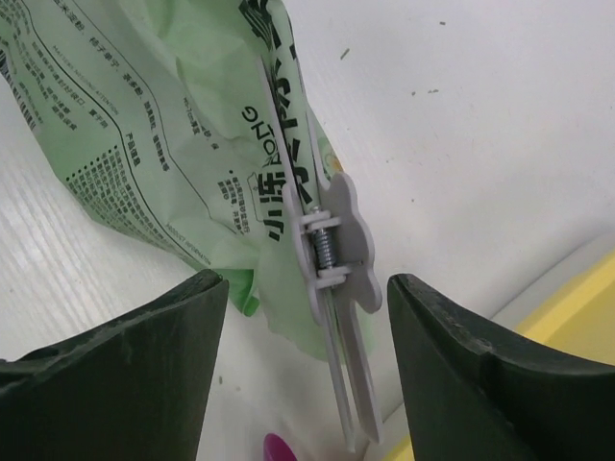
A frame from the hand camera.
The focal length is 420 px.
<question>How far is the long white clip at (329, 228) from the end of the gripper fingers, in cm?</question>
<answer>2.0</answer>
